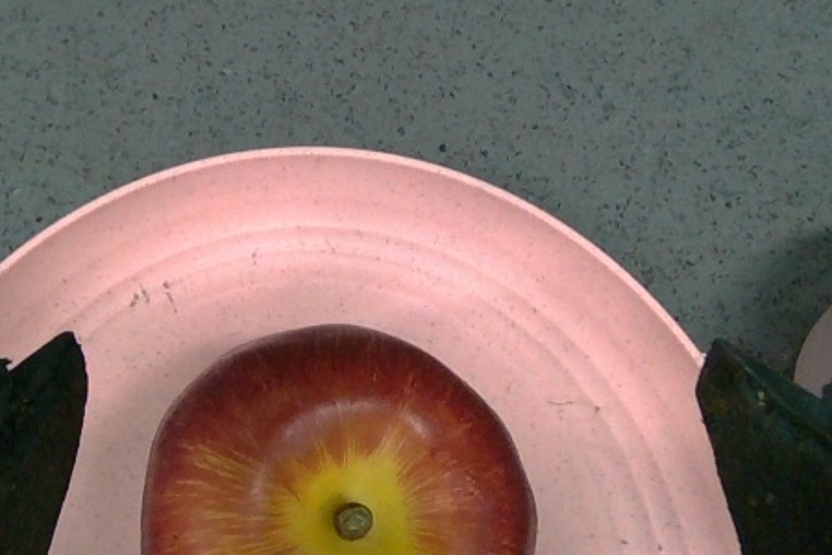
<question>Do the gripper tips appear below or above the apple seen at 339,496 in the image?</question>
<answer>above</answer>
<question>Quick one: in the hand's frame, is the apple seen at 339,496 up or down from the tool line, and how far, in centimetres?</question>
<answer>down by 3.4 centimetres</answer>
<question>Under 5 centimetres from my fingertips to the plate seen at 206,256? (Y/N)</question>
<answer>N</answer>
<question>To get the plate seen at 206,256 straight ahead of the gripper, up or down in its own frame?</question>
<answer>down</answer>
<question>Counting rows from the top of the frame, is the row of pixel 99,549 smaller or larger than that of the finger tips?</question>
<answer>larger</answer>
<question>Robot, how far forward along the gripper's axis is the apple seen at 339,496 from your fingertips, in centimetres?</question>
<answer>0.6 centimetres</answer>
